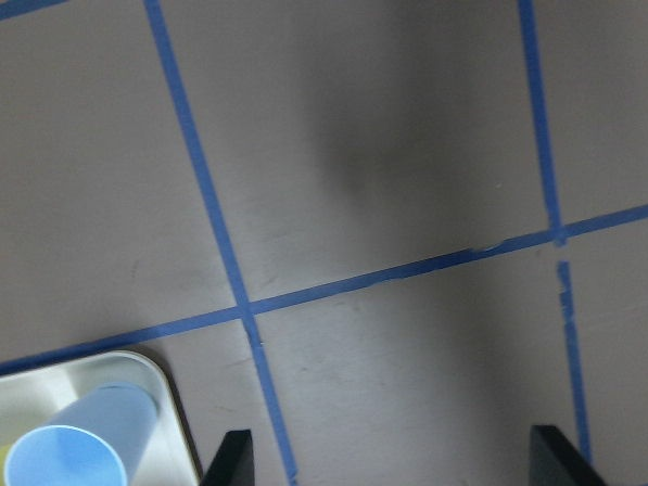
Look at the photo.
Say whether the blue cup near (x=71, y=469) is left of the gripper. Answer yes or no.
Yes
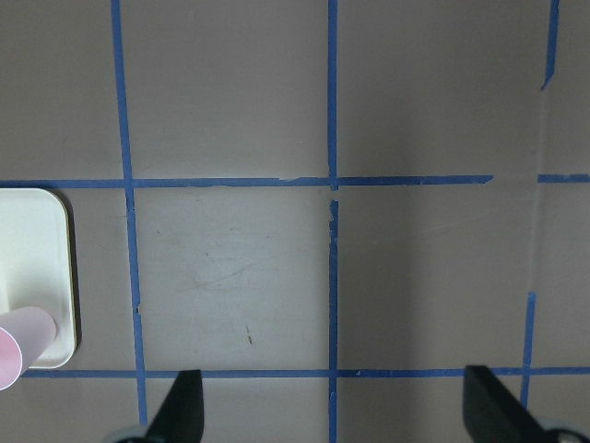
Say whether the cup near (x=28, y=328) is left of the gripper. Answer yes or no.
Yes
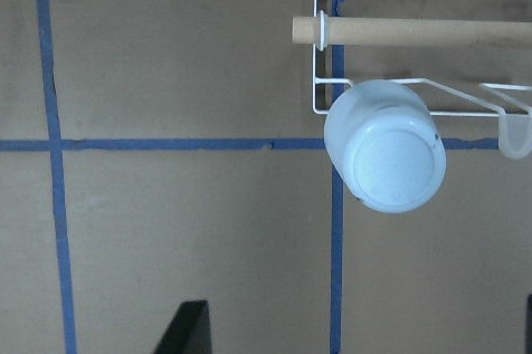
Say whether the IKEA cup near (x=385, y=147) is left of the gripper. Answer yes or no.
No
